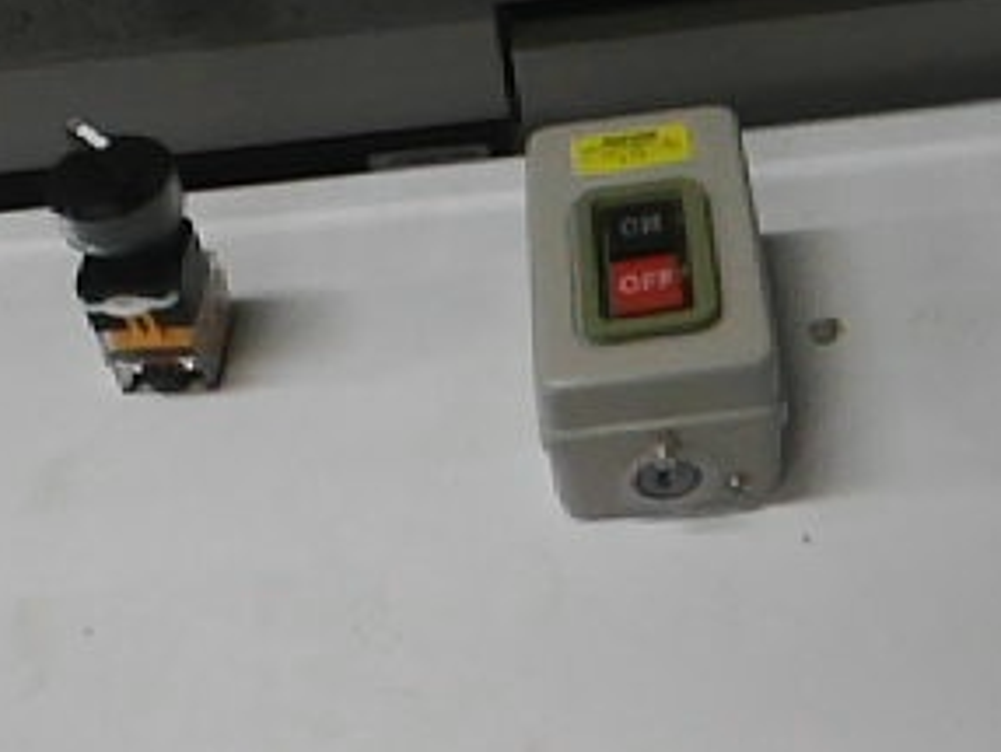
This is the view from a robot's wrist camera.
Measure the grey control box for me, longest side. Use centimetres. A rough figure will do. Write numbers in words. Eleven centimetres
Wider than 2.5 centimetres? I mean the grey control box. Yes
